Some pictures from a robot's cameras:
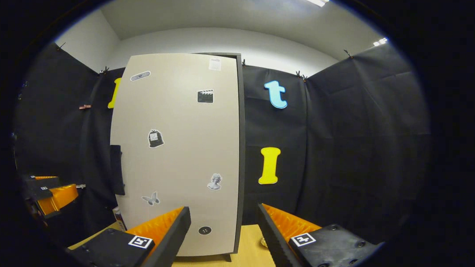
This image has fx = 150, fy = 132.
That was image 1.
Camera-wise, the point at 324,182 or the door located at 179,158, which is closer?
door located at 179,158

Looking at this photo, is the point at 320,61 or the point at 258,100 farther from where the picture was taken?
point at 320,61

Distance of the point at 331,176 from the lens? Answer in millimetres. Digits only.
702

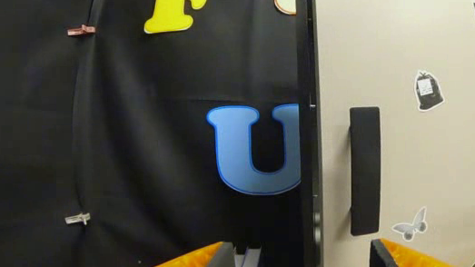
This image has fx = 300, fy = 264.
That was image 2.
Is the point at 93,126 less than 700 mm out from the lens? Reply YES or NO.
NO

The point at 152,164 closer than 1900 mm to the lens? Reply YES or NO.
YES

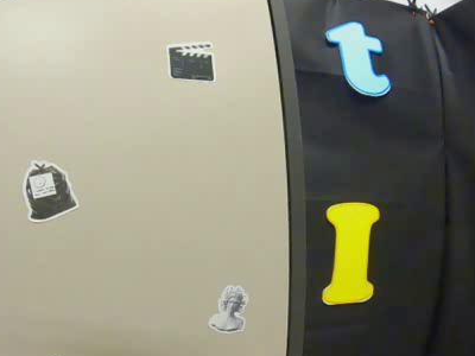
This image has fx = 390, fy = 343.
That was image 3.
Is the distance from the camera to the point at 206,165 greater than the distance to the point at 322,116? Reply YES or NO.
NO

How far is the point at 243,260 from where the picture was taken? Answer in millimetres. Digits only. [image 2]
587

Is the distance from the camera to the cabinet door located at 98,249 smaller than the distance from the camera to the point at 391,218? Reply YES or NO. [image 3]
YES

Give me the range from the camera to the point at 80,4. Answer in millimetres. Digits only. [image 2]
871

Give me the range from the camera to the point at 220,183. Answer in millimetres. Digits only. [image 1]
337

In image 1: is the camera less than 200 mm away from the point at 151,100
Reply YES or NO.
NO

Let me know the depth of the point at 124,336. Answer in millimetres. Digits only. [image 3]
292

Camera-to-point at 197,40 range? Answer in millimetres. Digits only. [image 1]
1030

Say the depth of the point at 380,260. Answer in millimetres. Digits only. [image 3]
905

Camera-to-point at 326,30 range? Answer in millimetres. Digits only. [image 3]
950

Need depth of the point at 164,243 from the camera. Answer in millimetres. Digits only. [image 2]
923

